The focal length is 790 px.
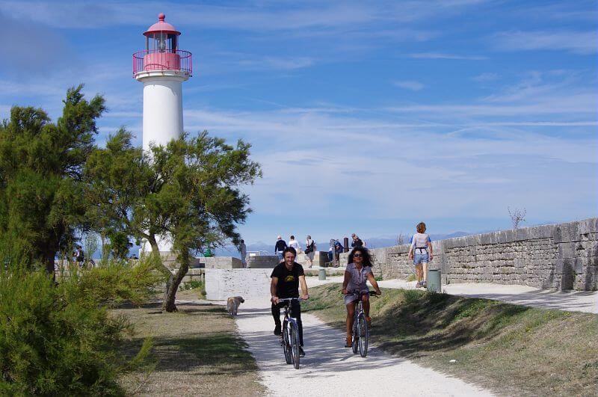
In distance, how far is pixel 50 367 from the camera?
7773 mm

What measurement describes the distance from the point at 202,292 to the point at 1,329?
22.9 metres

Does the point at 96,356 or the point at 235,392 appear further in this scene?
the point at 235,392

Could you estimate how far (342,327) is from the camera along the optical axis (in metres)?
17.6

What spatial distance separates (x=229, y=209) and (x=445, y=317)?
31.3ft

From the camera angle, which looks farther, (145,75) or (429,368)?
(145,75)

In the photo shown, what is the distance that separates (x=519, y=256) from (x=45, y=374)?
1385 centimetres

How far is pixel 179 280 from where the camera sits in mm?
22969

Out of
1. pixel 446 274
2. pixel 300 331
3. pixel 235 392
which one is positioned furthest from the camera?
pixel 446 274

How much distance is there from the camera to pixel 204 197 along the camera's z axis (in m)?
22.3

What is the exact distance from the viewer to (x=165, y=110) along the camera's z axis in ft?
111

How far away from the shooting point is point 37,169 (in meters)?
21.4

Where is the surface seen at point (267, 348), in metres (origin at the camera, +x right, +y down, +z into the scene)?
(-0.59, 2.75, 14.52)

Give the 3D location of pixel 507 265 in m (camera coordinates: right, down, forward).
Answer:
(5.25, 1.67, 19.81)

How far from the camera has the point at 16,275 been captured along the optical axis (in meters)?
8.36

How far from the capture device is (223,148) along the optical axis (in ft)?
75.5

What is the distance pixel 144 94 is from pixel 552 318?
1013 inches

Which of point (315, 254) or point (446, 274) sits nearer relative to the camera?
point (446, 274)

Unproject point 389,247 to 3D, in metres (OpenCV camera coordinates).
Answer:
(3.70, 2.00, 32.41)

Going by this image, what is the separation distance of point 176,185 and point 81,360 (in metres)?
14.1

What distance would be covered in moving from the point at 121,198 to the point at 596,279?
505 inches

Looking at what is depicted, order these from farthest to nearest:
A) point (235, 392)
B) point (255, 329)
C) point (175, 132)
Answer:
point (175, 132) → point (255, 329) → point (235, 392)

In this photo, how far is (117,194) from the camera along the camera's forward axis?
22.2 metres
